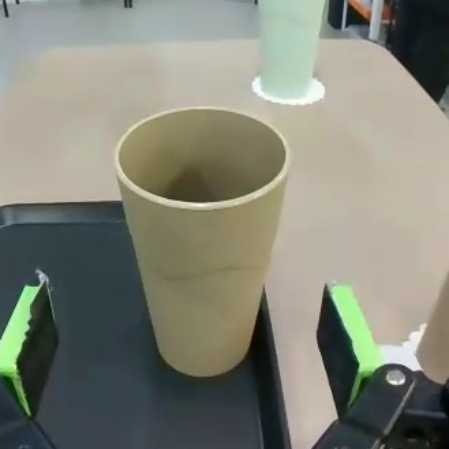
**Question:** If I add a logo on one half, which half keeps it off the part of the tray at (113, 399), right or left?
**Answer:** right

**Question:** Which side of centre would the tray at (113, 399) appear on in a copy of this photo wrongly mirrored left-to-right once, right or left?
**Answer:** right

